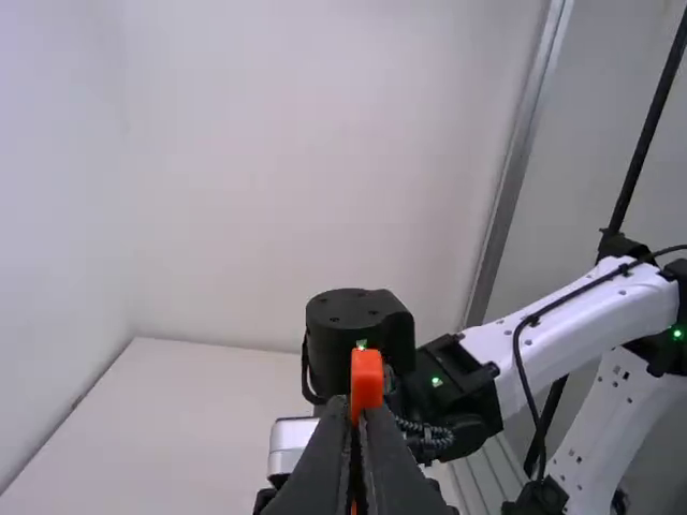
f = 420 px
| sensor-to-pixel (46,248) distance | 63.6 cm. |
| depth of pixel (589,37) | 78.3 cm. |
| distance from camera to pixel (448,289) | 98.2 cm. |
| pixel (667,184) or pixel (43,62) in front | Pixel (43,62). |
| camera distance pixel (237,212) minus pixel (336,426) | 82.1 cm. |
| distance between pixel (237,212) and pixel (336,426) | 86.7 cm. |
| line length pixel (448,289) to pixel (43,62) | 84.4 cm. |
